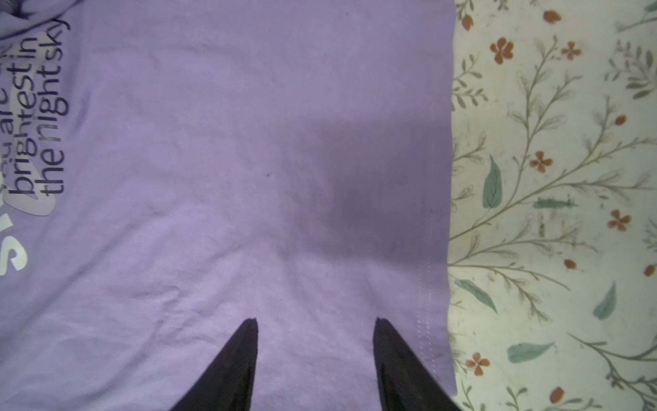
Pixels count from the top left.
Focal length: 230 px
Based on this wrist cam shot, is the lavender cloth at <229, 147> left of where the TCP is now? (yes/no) yes
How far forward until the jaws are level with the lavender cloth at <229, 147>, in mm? 113 mm
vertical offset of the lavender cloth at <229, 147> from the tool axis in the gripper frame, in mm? up 42 mm
